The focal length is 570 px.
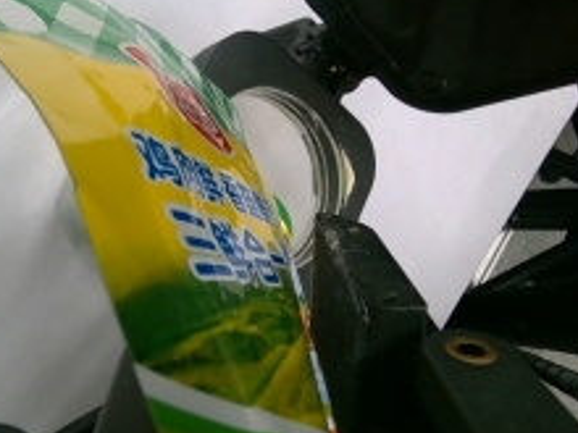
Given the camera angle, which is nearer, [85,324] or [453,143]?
[85,324]

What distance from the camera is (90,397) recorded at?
221mm

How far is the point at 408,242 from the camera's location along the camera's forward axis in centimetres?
34.1

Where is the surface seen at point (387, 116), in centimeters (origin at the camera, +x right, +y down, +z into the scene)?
(5.3, -5.4, 32.7)

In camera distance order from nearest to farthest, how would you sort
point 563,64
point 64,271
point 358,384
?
point 358,384 < point 563,64 < point 64,271

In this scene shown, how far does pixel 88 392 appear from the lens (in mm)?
220

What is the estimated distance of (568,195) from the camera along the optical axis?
147.1cm

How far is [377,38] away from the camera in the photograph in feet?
0.58

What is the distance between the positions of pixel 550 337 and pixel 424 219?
23.2 centimetres

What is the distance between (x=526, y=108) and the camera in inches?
16.17

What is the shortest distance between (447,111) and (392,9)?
0.136 feet

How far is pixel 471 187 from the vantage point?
37.6cm

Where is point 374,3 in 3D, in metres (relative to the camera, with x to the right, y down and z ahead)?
(0.023, -0.059, 0.167)

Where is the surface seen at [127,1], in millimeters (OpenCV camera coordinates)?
(-66, -87, 231)

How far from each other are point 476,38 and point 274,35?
6.0 centimetres

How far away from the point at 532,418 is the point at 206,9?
230 mm

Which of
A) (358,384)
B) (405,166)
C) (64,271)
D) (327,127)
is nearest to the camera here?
(358,384)

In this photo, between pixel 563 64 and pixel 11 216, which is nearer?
pixel 563 64

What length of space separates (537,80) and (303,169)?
0.07m

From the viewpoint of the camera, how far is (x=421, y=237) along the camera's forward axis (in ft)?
1.14

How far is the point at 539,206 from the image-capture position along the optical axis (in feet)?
4.97

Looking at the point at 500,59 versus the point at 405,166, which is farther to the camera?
the point at 405,166

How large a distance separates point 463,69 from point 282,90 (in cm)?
5.3
